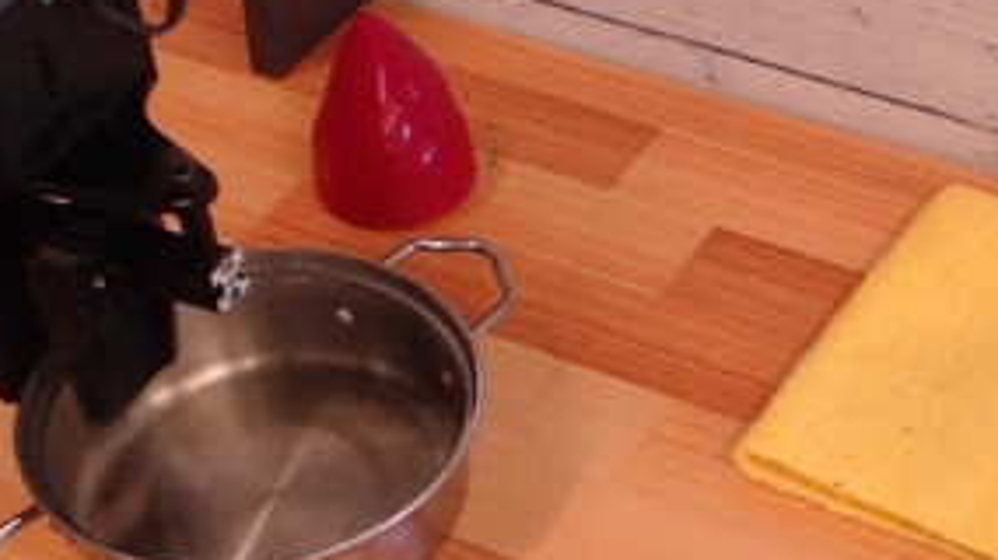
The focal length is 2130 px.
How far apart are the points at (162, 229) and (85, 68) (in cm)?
3.6
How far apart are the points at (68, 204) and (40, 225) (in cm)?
0.8
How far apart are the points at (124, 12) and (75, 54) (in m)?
0.016
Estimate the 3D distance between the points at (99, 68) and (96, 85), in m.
0.004
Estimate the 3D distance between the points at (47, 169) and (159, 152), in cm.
2.2
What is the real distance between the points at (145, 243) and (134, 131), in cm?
2.3
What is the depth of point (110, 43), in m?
0.439
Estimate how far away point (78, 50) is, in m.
0.431
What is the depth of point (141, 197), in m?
0.418
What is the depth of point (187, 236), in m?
0.426
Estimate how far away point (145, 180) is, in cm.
42.0
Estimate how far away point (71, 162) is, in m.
0.427
